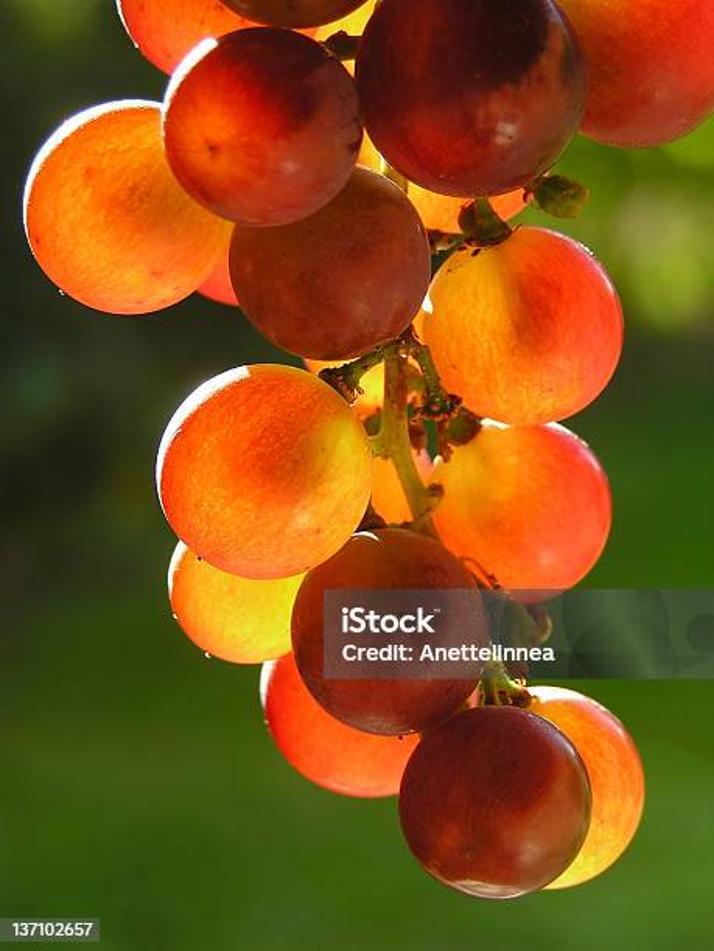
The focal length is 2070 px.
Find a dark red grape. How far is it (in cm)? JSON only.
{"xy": [371, 575], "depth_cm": 18.4}
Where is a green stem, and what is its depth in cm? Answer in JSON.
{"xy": [402, 443], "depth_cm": 19.6}
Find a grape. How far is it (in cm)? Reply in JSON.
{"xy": [265, 471], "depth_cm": 17.7}
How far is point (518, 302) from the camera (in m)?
0.189
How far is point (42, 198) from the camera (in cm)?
18.1
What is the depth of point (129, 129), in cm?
18.0
